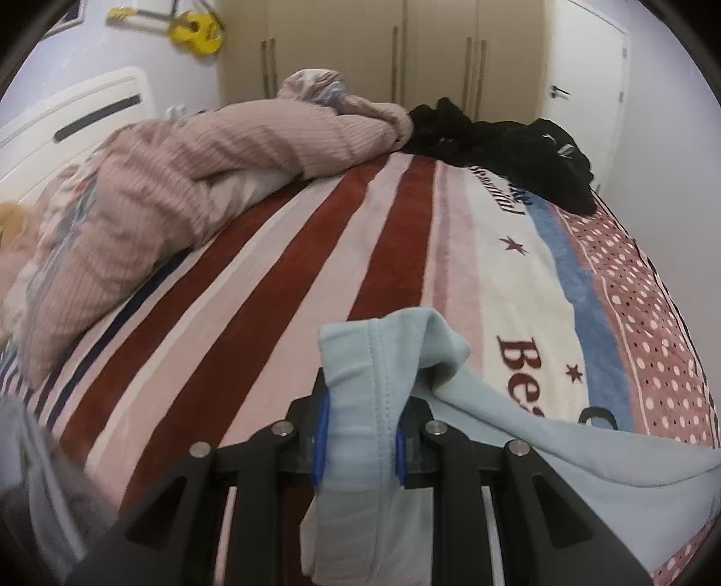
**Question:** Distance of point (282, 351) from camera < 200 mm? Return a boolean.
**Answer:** false

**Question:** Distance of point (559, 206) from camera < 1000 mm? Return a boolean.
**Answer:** true

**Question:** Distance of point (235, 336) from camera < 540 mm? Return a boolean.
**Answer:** true

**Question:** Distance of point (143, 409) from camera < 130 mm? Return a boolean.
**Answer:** false

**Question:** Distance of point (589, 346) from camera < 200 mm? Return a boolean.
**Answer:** false

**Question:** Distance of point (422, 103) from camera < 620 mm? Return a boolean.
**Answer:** false

